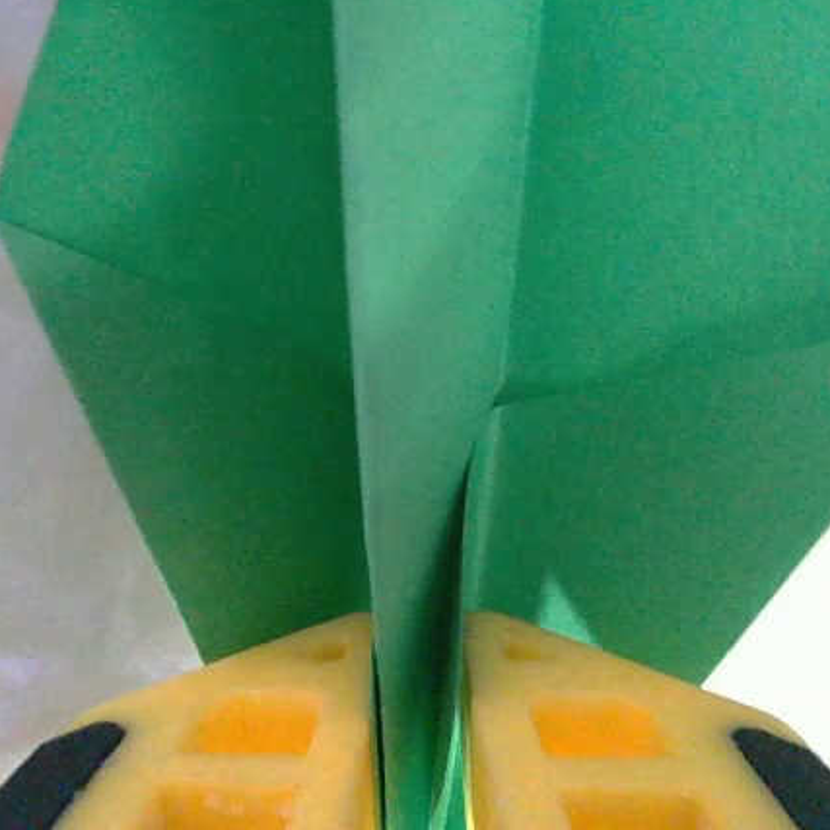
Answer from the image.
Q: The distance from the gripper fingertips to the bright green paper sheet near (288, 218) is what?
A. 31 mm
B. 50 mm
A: B
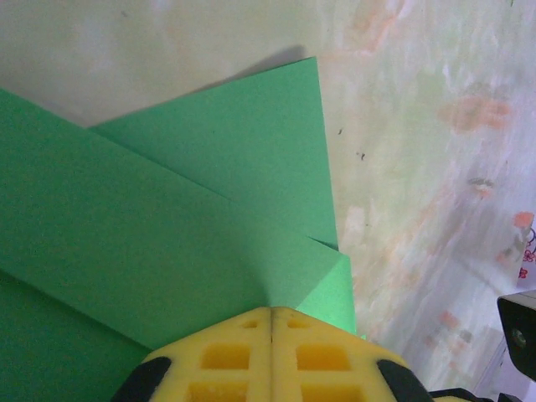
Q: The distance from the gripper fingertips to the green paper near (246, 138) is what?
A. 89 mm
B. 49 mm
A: B
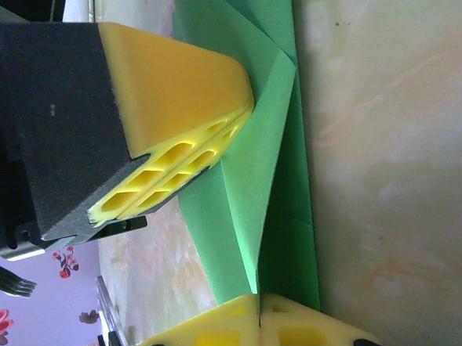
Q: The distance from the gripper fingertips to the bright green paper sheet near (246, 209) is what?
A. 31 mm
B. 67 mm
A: A
